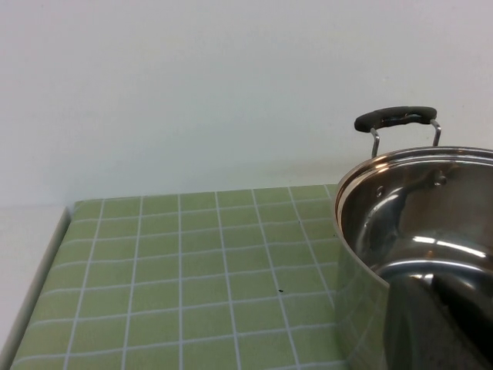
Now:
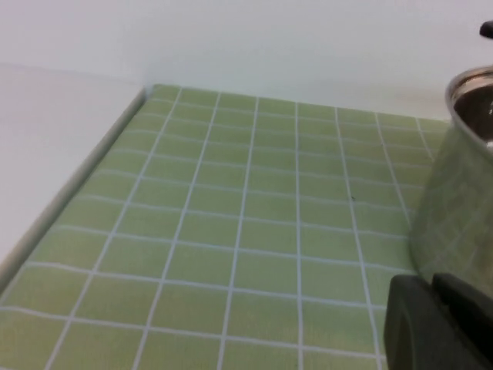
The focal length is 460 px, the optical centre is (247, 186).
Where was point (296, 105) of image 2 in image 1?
[216, 195]
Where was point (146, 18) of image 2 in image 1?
[55, 147]
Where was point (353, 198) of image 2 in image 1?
[281, 291]
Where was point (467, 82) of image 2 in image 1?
[348, 186]
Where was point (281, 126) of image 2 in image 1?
[205, 223]
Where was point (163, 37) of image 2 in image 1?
[75, 160]
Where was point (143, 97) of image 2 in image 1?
[67, 219]
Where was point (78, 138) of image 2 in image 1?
[8, 287]
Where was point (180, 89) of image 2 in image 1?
[103, 202]
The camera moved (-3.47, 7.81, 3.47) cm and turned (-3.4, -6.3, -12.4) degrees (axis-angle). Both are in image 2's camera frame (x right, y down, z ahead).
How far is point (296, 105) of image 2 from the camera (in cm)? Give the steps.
Match in image 1: (216, 195)
Lens distortion: small
Corrected for the turn = (216, 195) rotated by (3.4, 6.3, 12.4) degrees = (268, 166)
Shift in y = 166 − 105 = 61 px
Pixels from centre = 166 − 186 = -20 px
Depth = (focal length × move down − pixels from centre × move ahead) / shift = (460 × 7.81 − (-20) × 3.47) / 61 = (3592.6 − (-69.4)) / 61 = 3662 / 61 = 60.0 cm
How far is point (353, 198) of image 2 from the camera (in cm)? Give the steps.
Match in image 1: (281, 291)
Lens distortion: small
Corrected for the turn = (281, 291) rotated by (3.4, 6.3, 12.4) degrees = (311, 274)
Shift in y = 274 − 198 = 76 px
Pixels from centre = 274 − 186 = 88 px
Depth = (focal length × move down − pixels from centre × move ahead) / shift = (460 × 7.81 − 88 × 3.47) / 76 = (3592.6 − 305.36) / 76 = 3287.24 / 76 = 43.3 cm
